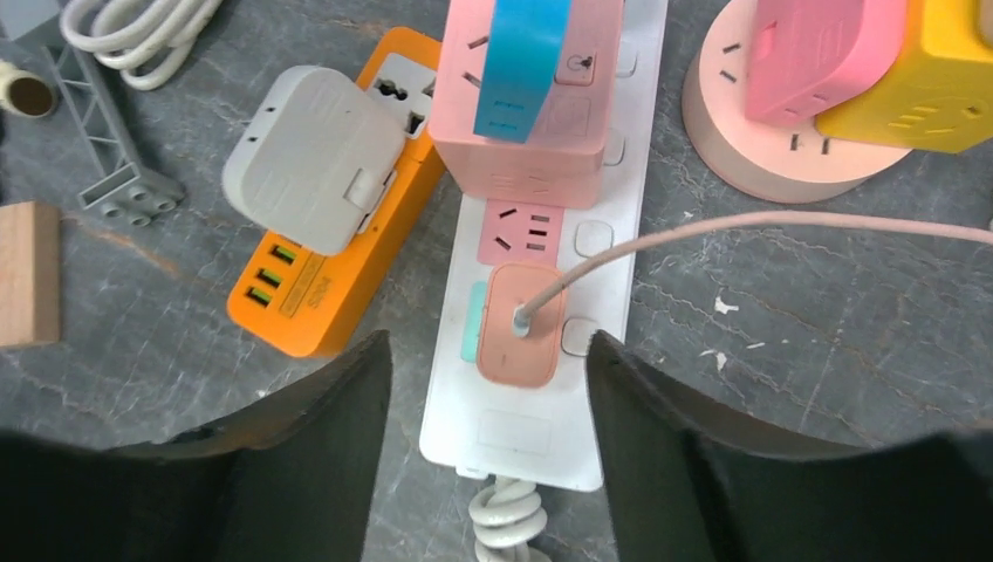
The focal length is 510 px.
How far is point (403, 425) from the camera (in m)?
0.243
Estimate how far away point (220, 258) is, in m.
0.265
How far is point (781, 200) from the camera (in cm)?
23.3
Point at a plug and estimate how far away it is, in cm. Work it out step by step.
Position in the image: (515, 360)
Edges: (482, 318), (561, 330)
Size in the image = √((561 − 482)² + (330 − 318)²) = 80 px
Actual size ≈ 2.7 cm
Depth = focal length × actual size ÷ size in the image = 510 × 2.7 ÷ 80 = 17.2 cm
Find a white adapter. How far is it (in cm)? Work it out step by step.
Position in the image: (315, 155)
Edges: (273, 230), (359, 89)
Size in the image = √((359 − 273)² + (230 − 89)²) = 165 px
Actual size ≈ 6.4 cm
Depth = focal length × actual size ÷ size in the image = 510 × 6.4 ÷ 165 = 19.8 cm
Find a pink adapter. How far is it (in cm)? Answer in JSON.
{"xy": [826, 47], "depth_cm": 17.3}
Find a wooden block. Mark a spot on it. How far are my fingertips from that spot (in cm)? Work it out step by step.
Where the fingertips would meet: at (488, 339), depth ≈ 15.0 cm
Wooden block: at (29, 219), depth ≈ 26.3 cm
Forward = object depth − fingertip depth = 26.3 − 15.0 = 11.3 cm
Right of the fingertips ≈ -24.2 cm
Down from the fingertips ≈ -5.0 cm
Total distance = √(forward² + right² + down²) = √(11.3² + (-24.2)² + (-5.0)²) = 27.2 cm
